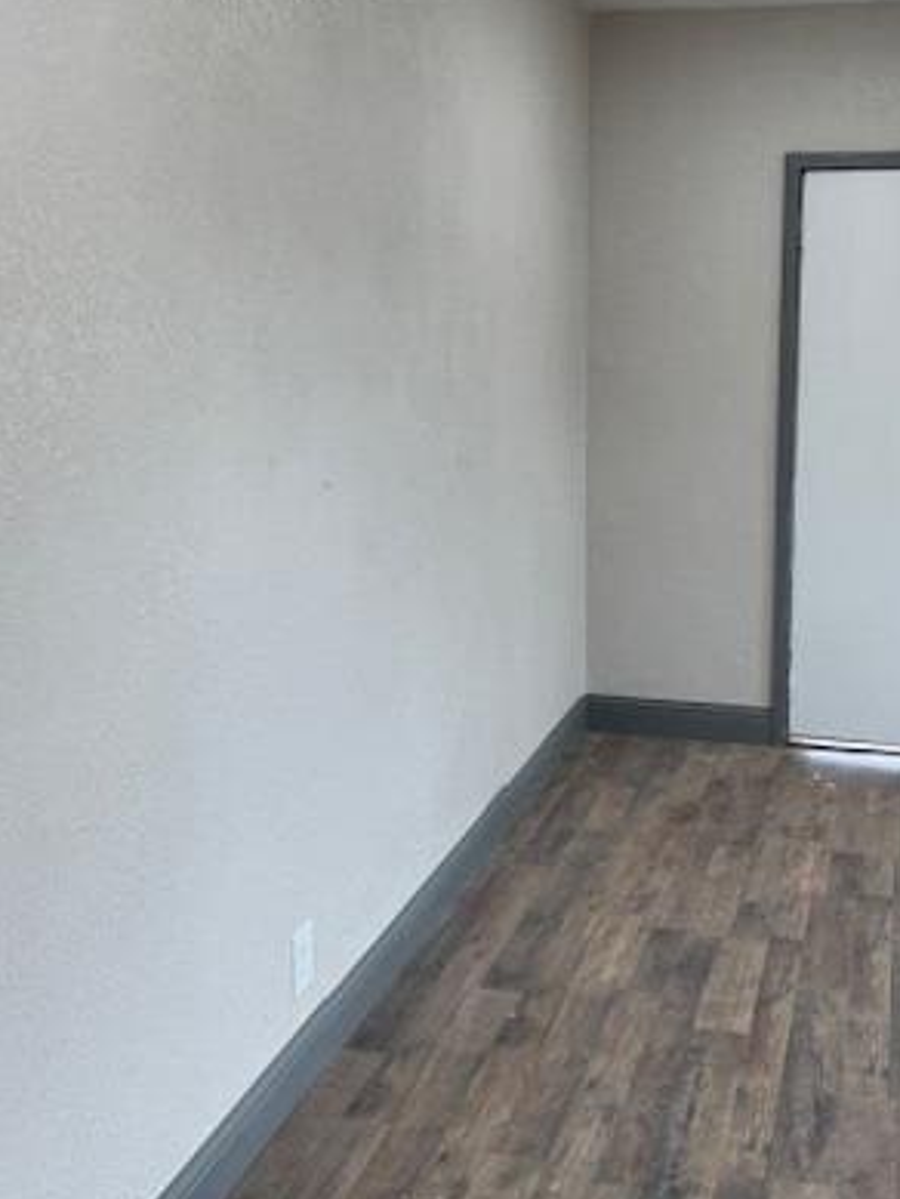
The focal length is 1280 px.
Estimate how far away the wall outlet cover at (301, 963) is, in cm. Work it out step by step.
Edge pixels: (301, 922), (303, 996)
Actual span ≈ 14.5 cm
Apparent span = sqrt((303 - 301)^2 + (996 - 922)^2) = 74 px
Depth = focal length * actual span / apparent span = 1280 * 14.5 / 74 = 250.8 cm
